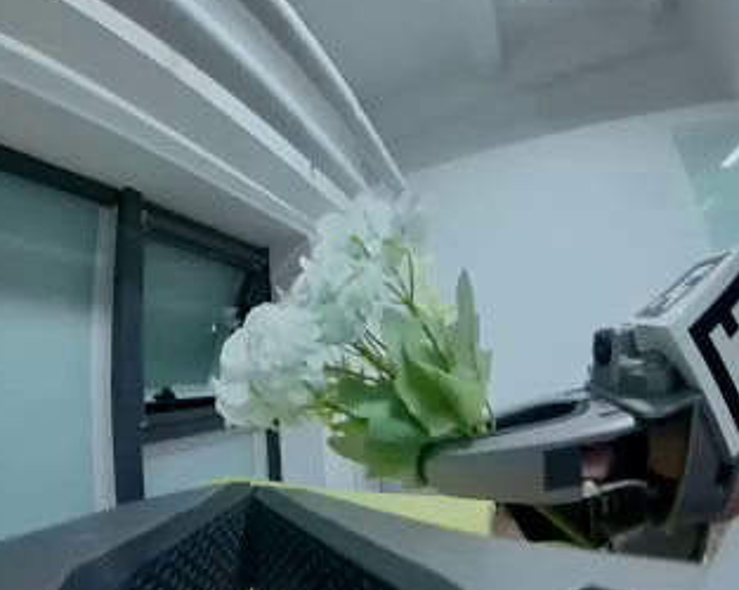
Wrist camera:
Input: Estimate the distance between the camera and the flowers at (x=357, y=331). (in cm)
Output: 16.3
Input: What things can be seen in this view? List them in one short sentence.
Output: There are white flowers with green leaves, a grey gripper, a dark-framed window, a yellow object and a black-and-white marker.
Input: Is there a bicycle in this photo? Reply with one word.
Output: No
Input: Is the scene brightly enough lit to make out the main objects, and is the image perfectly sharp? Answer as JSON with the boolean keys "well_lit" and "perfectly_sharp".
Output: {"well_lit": true, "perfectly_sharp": false}
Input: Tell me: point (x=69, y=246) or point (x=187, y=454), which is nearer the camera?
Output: point (x=69, y=246)
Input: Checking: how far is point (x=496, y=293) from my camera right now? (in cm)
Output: 250.7
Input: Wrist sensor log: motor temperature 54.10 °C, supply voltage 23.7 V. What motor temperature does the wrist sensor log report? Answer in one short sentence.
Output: The motor temperature is 54.10 °C.
